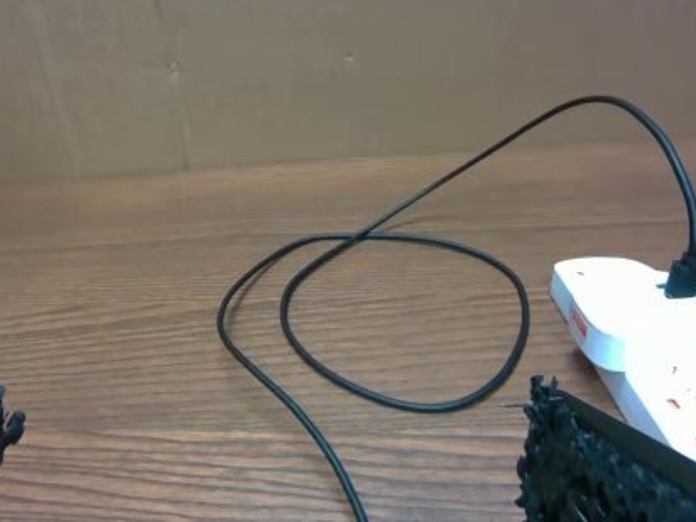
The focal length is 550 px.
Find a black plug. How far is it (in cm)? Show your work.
Pixel: (688, 267)
Opposite edges: (679, 298), (692, 256)
Apparent size = √((692 - 679)² + (298 - 256)²) = 44 px
True size ≈ 2.3 cm
Depth = focal length · true size / apparent size = 550 · 2.3 / 44 = 28.8 cm
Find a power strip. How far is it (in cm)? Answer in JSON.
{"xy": [691, 396], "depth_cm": 26.6}
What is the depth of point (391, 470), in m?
0.281
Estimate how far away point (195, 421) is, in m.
0.324
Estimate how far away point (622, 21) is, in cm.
53.5
